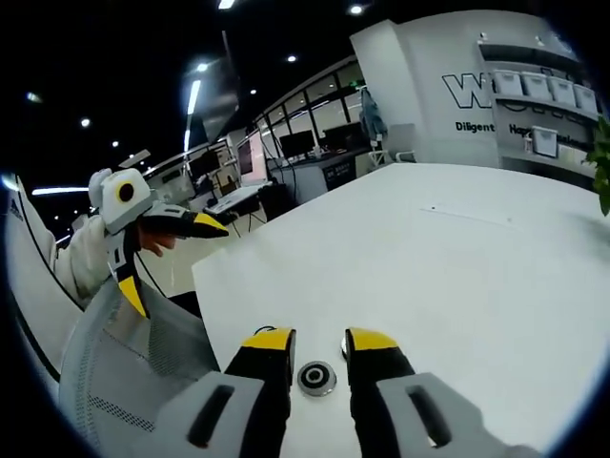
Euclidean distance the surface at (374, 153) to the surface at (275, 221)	2.08 meters
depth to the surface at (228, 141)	4.64 meters
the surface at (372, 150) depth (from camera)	2.40 meters
